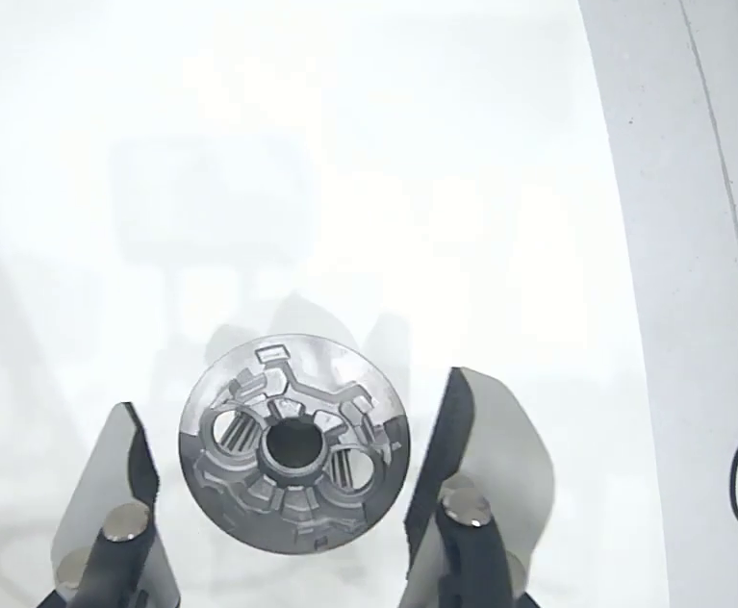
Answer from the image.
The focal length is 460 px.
> If I'm looking through this camera, how far away is the point at column 162, row 340 in inches? A rough figure will do.
approx. 6 in
> Calculate the distance from the point at column 660, row 40 to the point at column 373, row 334. Answer in inches. A rough figure will do.
approx. 33 in
> Please tell me the depth of the point at column 716, row 419 as seen from the camera. Answer in inches. A rough figure will do.
approx. 31 in
> How far is the point at column 471, row 553 from where the picture was taken in inches? A rough figure will do.
approx. 3 in
> Please report the distance between the lens and the point at column 69, row 306. Answer in inches. A rough figure will do.
approx. 6 in
> Can you tell me which is farther away, the point at column 134, row 192 or the point at column 660, row 40?
the point at column 660, row 40
> how far the point at column 716, row 419 from the point at column 134, row 192
Answer in inches. A rough figure will do.
approx. 37 in
